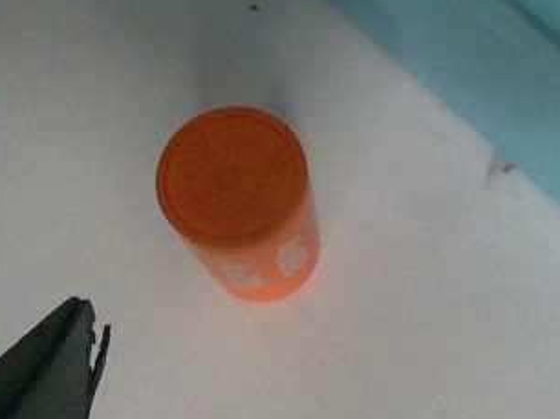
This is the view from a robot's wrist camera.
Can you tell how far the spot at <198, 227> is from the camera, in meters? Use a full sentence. The estimated depth of the spot at <198, 227> from the camera is 0.207 m.
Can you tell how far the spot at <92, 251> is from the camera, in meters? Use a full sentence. The estimated depth of the spot at <92, 251> from the camera is 0.292 m.
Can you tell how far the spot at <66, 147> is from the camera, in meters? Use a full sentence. The estimated depth of the spot at <66, 147> from the camera is 0.306 m.
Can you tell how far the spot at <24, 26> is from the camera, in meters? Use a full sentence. The estimated depth of the spot at <24, 26> from the camera is 0.329 m.
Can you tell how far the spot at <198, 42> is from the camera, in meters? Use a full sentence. The estimated depth of the spot at <198, 42> from the camera is 0.318 m.
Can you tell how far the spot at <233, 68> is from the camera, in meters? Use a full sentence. The estimated depth of the spot at <233, 68> from the camera is 0.313 m.
